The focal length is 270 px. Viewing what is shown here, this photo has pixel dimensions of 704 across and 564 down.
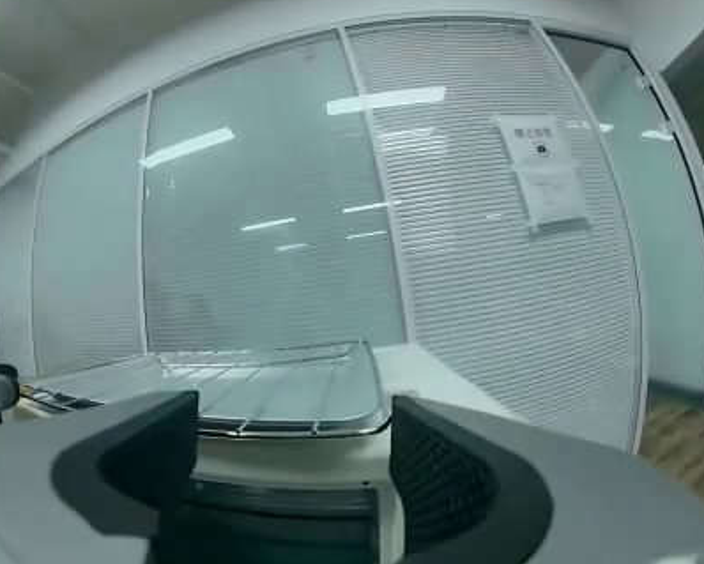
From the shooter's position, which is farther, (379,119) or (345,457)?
(379,119)

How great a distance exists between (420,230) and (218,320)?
81.2 centimetres

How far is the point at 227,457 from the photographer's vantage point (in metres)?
0.115

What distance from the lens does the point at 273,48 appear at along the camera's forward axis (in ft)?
3.287

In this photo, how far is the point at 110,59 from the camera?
1.026m

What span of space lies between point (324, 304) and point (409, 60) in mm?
1098

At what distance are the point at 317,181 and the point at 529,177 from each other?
2.655ft

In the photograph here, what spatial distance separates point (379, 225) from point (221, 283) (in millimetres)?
627

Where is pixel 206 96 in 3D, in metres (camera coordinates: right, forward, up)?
(-0.673, 0.999, 0.917)

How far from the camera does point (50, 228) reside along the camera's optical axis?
3.231 ft

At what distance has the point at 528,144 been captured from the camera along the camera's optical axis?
93.1cm

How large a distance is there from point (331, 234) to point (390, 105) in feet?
1.912

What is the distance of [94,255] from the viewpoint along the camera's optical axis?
967 mm

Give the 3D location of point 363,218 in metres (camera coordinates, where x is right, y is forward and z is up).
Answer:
(0.044, 0.934, 0.223)

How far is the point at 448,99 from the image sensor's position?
952mm

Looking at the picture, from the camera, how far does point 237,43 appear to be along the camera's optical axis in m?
1.015

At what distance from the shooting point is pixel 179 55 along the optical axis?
1.022 metres

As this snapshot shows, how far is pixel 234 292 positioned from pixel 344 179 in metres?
0.592

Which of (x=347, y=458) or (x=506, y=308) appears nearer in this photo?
(x=347, y=458)

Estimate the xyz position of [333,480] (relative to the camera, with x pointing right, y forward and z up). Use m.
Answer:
(-0.005, 0.116, -0.097)

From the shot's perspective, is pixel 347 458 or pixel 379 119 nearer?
pixel 347 458
